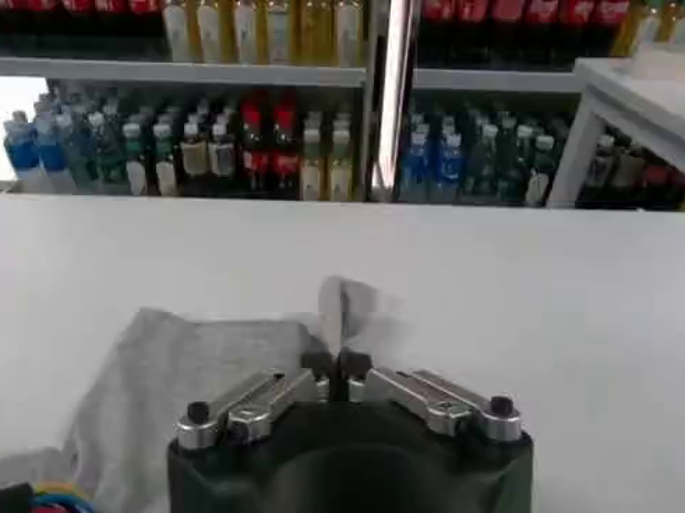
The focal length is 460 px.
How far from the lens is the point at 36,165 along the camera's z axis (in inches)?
43.10

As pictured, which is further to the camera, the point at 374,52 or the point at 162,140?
the point at 162,140

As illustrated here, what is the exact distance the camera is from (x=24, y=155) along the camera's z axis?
1.07 m

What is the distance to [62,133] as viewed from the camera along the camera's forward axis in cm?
105.5

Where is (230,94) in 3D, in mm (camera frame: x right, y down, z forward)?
(-271, -391, 1108)

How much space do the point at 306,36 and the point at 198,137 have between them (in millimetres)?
337

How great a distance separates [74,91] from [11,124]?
6.91 inches

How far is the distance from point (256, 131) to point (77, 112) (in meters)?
0.41

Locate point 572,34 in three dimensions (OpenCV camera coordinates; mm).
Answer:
(467, -452, 959)

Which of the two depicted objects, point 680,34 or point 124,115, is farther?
point 124,115

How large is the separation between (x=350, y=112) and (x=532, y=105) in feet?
1.40

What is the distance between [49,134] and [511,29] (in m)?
1.04

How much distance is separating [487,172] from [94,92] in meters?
0.95

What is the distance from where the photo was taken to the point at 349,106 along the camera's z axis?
1.10m

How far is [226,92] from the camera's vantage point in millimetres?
1110

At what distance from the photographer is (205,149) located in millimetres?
1082

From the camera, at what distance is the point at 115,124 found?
3.548 feet

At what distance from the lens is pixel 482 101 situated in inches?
43.39

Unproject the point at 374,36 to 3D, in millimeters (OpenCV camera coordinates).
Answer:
(62, -432, 916)

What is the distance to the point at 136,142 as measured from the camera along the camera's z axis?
3.517 ft
